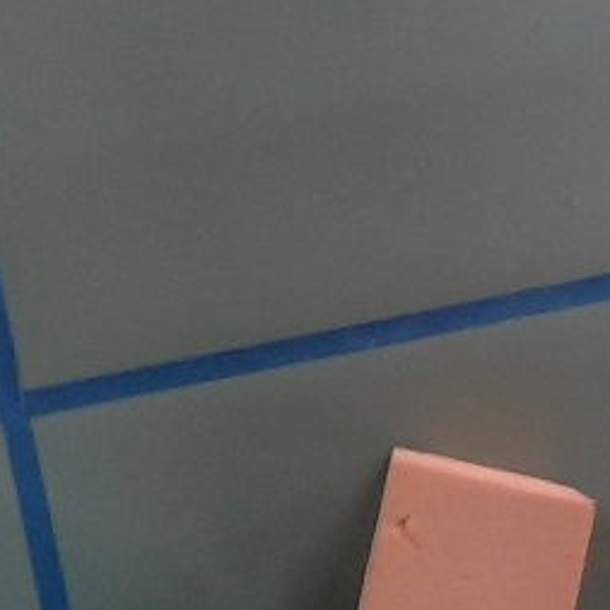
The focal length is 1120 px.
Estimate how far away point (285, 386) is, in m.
0.392
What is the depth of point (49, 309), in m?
0.388
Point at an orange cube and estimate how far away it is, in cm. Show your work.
Position in the image: (481, 548)
Edges: (372, 551), (578, 593)
Span in the image = sqrt((578 - 372)**2 + (593 - 551)**2) = 210 px
Physical span ~ 6.3 cm
Depth = focal length * physical span / span in the image = 1120 * 6.3 / 210 = 33.6 cm
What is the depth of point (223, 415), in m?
0.391
